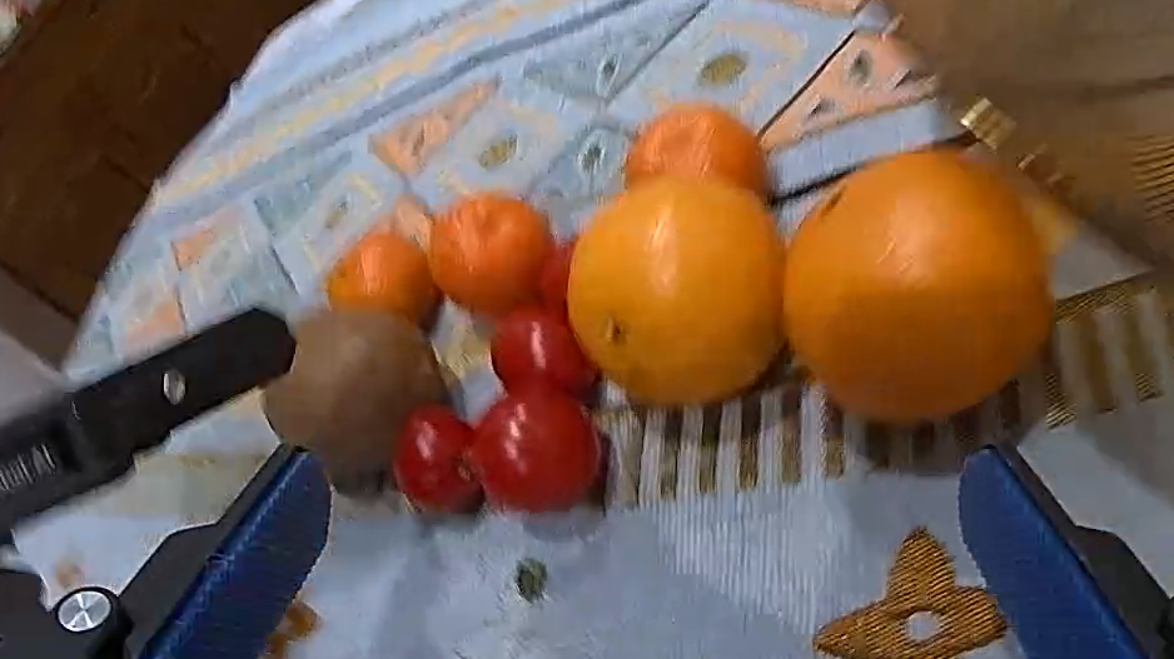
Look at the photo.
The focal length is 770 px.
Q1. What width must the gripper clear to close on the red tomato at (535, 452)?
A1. I'd say 1.2 in.

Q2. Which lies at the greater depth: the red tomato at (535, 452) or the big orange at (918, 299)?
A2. It would be the red tomato.

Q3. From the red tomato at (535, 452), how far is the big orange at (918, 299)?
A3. They're about 3.9 in apart.

